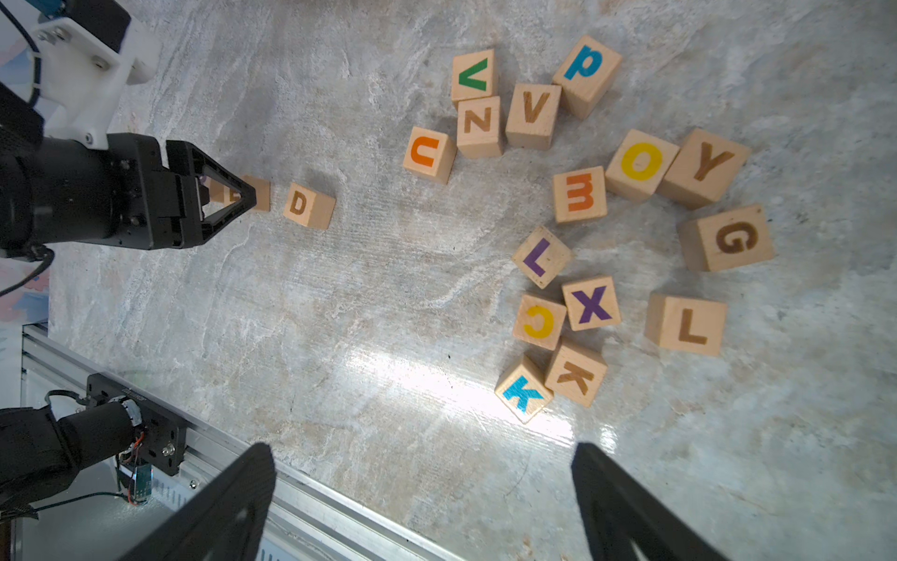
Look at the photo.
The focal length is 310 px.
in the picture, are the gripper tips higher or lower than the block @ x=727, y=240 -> Lower.
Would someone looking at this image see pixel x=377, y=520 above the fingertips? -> No.
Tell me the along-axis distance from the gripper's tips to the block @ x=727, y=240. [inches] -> Approx. 4.2 in.
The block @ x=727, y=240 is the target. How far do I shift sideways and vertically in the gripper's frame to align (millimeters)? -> Right 168 mm, up 27 mm.
